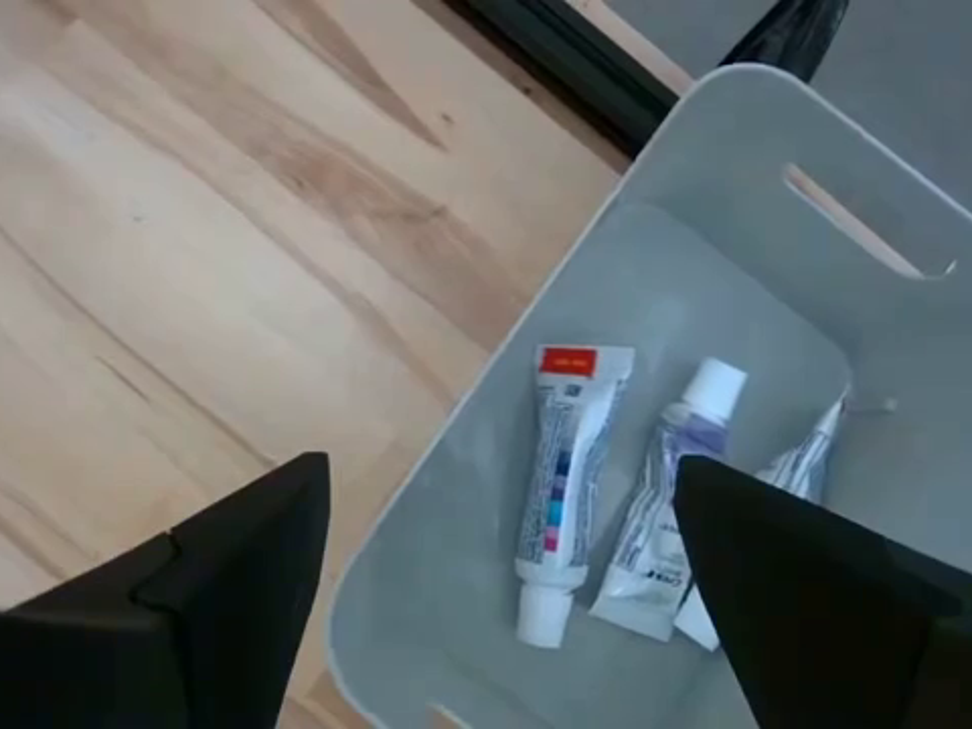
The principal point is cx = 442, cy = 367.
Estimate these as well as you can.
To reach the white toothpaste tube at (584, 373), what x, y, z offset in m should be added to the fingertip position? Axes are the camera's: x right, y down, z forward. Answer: (0.038, -0.017, 0.113)
